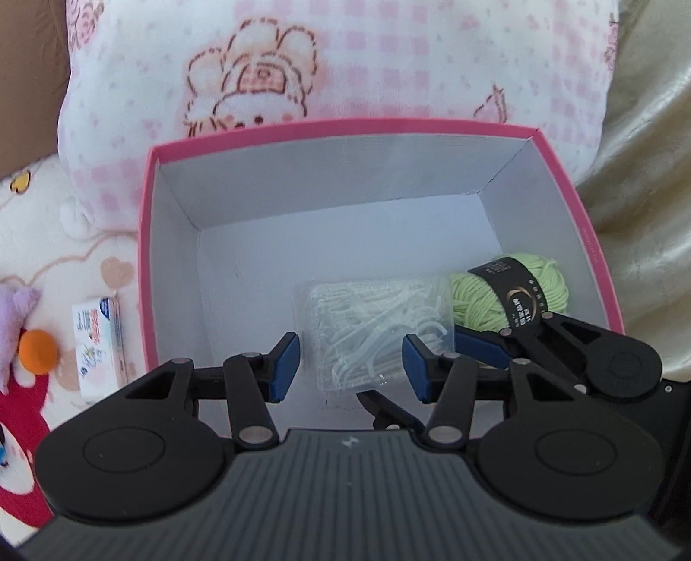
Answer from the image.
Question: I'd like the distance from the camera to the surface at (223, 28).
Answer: approx. 16.3 centimeters

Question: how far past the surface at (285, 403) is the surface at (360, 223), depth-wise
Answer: approx. 5.7 centimeters

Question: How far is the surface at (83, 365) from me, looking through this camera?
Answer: approx. 18.2 centimeters

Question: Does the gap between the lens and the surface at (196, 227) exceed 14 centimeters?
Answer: yes

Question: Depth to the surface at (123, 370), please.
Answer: approx. 20.0 centimeters

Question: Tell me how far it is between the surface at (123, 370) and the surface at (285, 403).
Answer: approx. 13.4 centimeters

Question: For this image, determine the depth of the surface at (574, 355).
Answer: approx. 12.8 centimeters

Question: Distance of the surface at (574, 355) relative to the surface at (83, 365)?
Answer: approx. 32.8 centimeters

